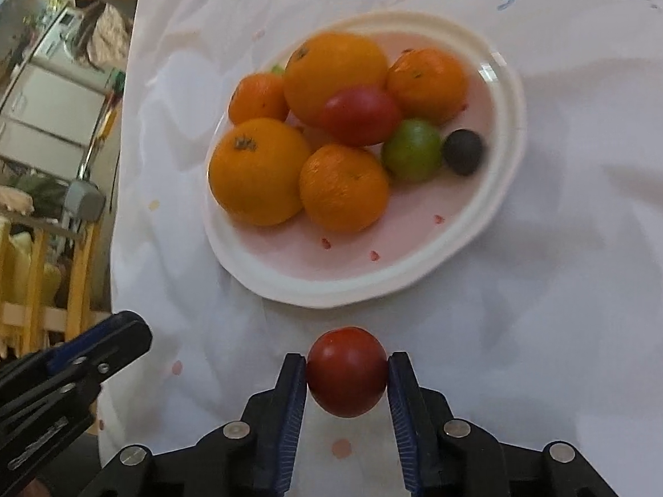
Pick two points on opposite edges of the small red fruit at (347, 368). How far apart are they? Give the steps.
True span ≈ 3.3 cm
Opposite edges: (347, 327), (347, 417)
Apparent span = 417 - 327 = 90 px
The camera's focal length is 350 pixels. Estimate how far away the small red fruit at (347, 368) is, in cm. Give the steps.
Depth = focal length × true span / apparent span = 350 × 3.3 / 90 = 12.8 cm
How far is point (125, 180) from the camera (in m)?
0.300
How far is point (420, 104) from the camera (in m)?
0.160
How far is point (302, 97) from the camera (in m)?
0.174
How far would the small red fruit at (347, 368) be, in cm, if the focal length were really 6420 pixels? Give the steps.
Depth = focal length × true span / apparent span = 6420 × 3.3 / 90 = 235.4 cm
